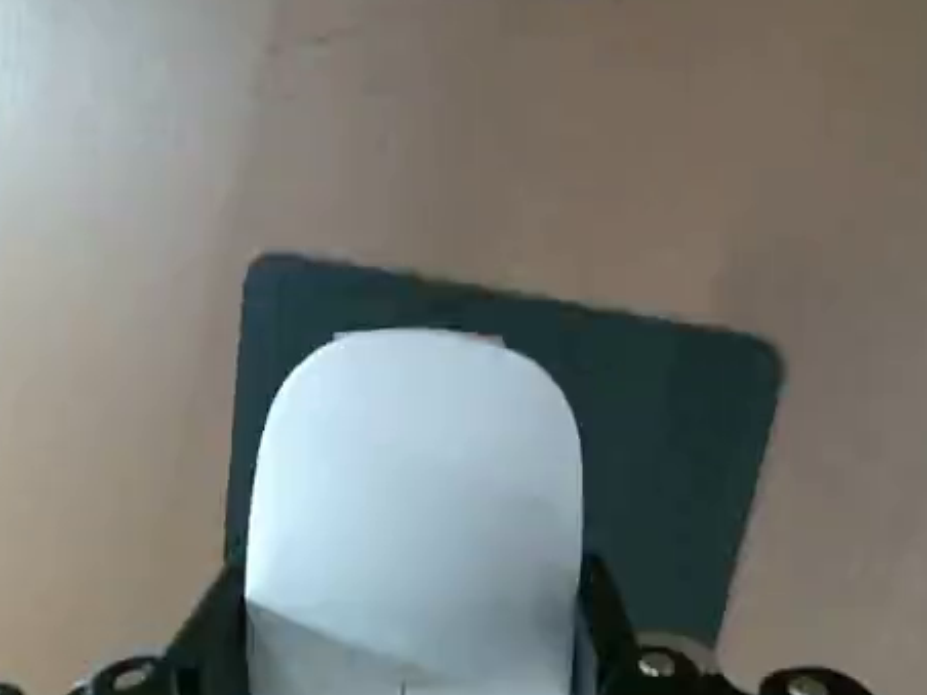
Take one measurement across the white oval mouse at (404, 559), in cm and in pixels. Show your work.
Real size ≈ 5.4 cm
Endpoints: (247, 559), (579, 559)
Size in the image = 579 - 247 = 332 px
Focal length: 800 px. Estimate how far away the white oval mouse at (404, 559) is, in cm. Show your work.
Depth = focal length × real size / size in the image = 800 × 5.4 / 332 = 13.0 cm
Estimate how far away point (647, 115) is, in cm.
21.6
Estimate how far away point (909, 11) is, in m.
0.199
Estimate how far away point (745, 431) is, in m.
0.228
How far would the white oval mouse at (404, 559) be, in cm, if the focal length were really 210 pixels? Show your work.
Depth = focal length × real size / size in the image = 210 × 5.4 / 332 = 3.4 cm
